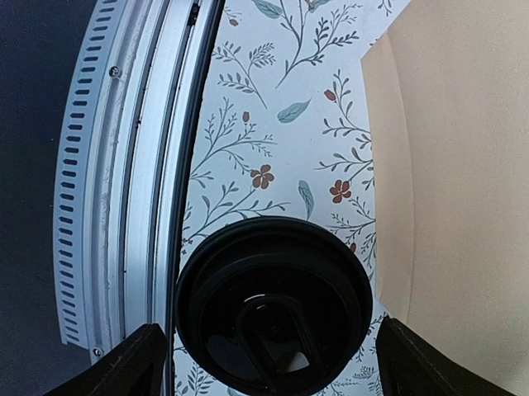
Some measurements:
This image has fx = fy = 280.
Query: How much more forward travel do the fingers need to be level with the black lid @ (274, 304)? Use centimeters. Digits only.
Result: 1.0
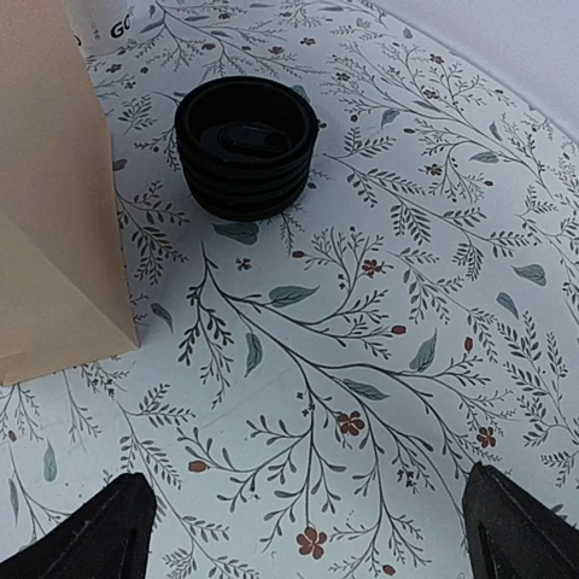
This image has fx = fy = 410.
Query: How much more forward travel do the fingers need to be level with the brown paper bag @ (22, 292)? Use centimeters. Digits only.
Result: 7.1
